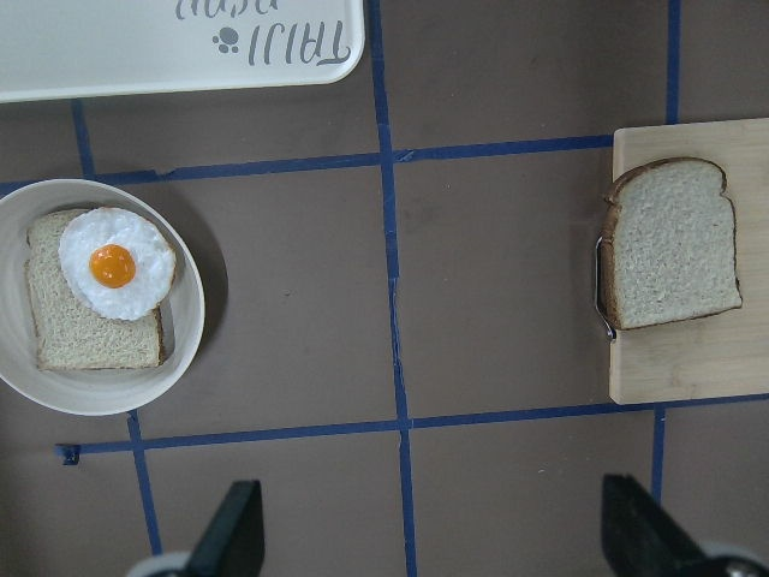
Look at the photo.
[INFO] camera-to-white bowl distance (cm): 48.8
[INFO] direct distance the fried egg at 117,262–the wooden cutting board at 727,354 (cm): 52.2
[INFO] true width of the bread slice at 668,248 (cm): 10.7
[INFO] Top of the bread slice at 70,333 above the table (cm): 2.1
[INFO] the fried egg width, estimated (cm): 9.3
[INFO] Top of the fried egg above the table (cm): 3.2
